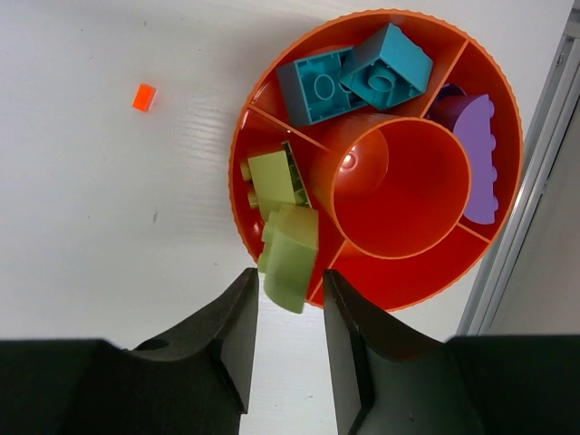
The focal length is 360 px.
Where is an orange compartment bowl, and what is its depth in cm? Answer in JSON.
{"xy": [387, 176], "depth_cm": 23.9}
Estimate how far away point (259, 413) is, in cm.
32.7
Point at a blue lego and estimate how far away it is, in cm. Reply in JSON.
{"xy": [385, 70], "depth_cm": 17.1}
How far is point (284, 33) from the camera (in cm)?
23.1
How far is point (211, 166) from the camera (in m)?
0.252
